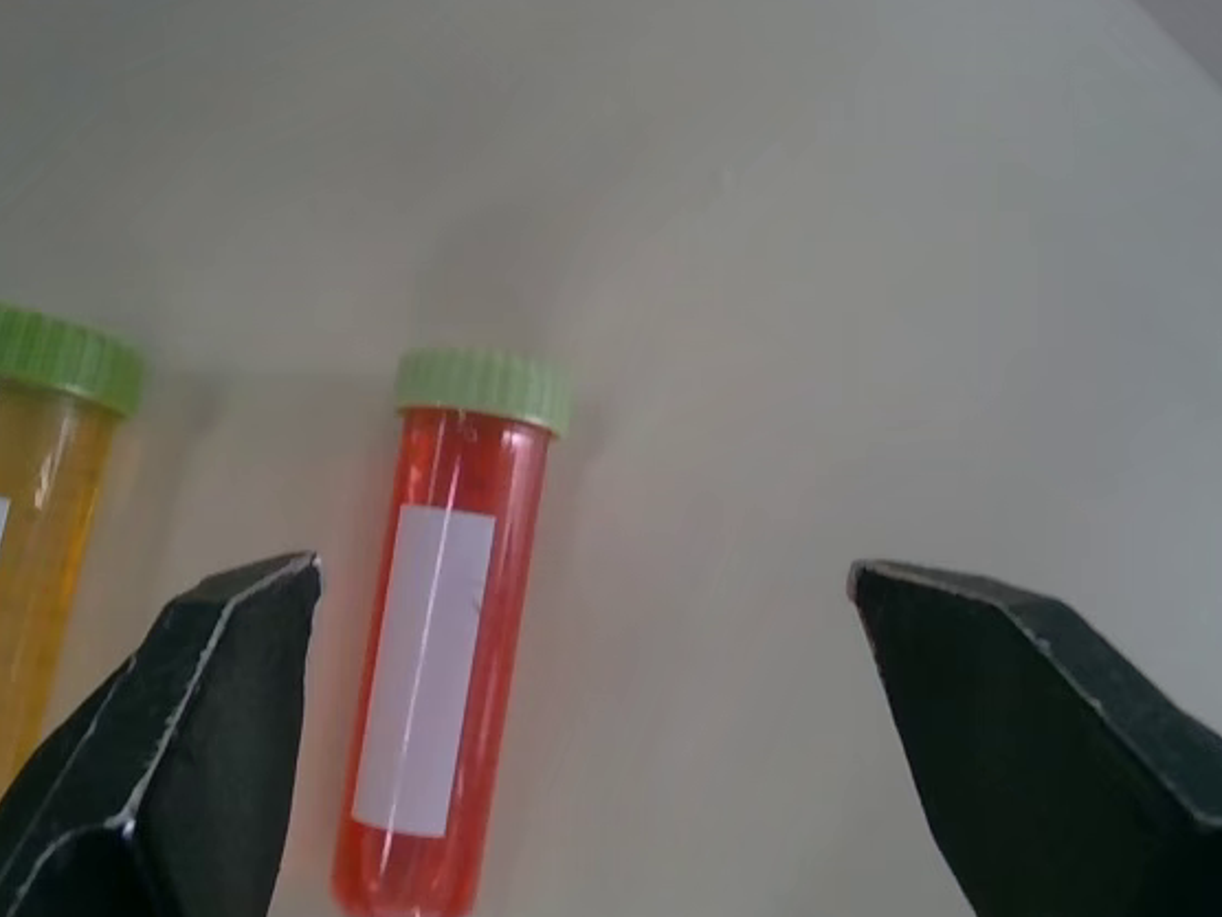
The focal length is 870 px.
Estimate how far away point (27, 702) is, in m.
0.16
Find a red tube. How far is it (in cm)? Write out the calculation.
Location: (425, 757)
Endpoints: (366, 666), (507, 689)
Span in the image = sqrt((507 - 366)^2 + (689 - 666)^2) = 143 px
True span ≈ 2.8 cm
Depth = focal length * true span / span in the image = 870 * 2.8 / 143 = 17.0 cm
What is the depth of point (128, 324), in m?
0.18
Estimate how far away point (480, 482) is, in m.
0.17
